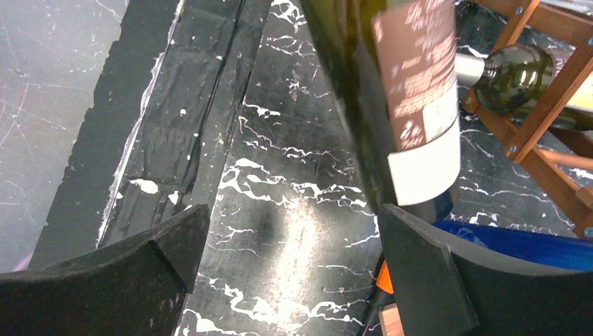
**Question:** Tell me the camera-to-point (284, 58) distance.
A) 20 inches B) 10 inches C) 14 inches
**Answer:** C

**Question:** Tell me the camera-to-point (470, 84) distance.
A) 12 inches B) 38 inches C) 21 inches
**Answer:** A

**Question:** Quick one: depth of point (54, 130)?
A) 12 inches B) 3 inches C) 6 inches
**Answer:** A

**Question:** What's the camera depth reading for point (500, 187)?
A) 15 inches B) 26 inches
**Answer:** A

